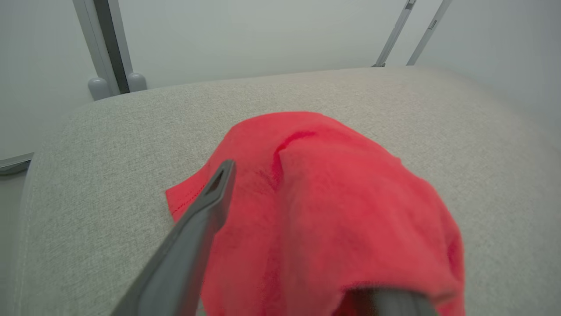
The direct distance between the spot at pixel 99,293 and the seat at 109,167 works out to 0.105 meters.
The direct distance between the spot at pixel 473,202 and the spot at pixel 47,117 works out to 0.793 meters.
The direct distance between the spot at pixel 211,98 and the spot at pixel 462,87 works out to 0.636 meters.
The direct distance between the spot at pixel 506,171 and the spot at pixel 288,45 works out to 0.656 meters.
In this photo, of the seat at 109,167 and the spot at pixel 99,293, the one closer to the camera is the spot at pixel 99,293.
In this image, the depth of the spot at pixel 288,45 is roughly 0.720 meters.
